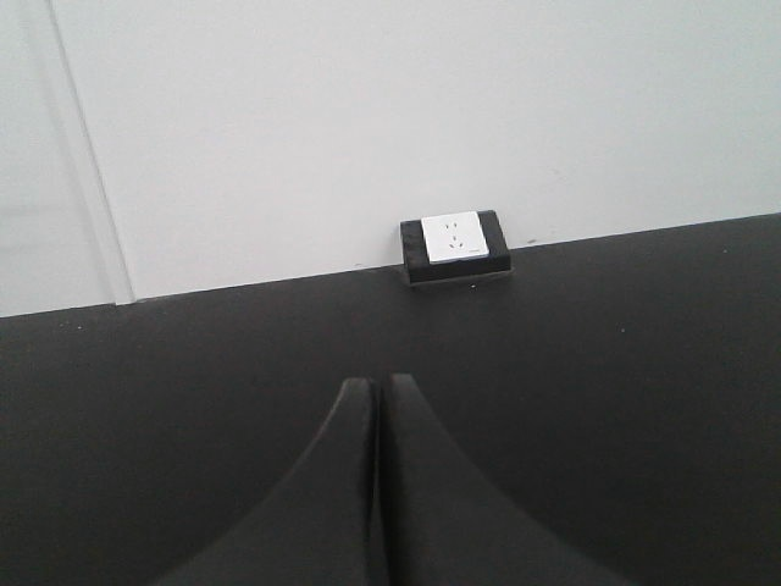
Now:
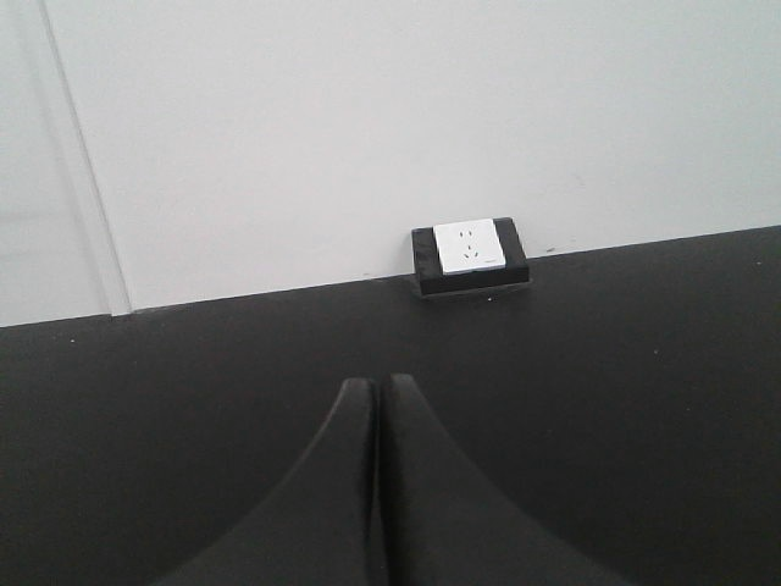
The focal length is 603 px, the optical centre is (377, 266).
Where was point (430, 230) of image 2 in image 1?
[417, 222]
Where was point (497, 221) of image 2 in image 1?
[481, 214]
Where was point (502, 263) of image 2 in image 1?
[485, 252]
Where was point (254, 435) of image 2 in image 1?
[253, 411]
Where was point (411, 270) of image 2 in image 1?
[400, 260]
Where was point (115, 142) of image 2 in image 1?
[118, 139]
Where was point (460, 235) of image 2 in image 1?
[446, 226]
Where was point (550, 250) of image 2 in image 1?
[532, 241]
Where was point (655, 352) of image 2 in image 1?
[623, 333]
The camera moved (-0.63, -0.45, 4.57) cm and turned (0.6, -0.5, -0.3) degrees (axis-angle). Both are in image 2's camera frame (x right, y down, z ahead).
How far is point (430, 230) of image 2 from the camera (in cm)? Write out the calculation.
In image 1: (417, 222)
Lens distortion: small
Without the rotation = (417, 222) rotated by (-0.6, 0.5, 0.3) degrees = (422, 229)
Disparity in x = 422 - 430 = -8 px, too small to triangulate
Depth ≈ 86.0 cm
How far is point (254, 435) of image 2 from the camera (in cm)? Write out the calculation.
In image 1: (253, 411)
Lens distortion: small
Without the rotation = (253, 411) rotated by (-0.6, 0.5, 0.3) degrees = (257, 417)
Disparity in y = 417 - 435 = -18 px
Pixels from centre = 417 - 266 = 151 px
Depth = (focal length × move down - pixels from centre × move ahead) / disparity = (603 × (-0.45) - 151 × 4.57) / (-18) = (-271.35 - 690.07) / (-18) = -961.42 / (-18) = 53.4 cm
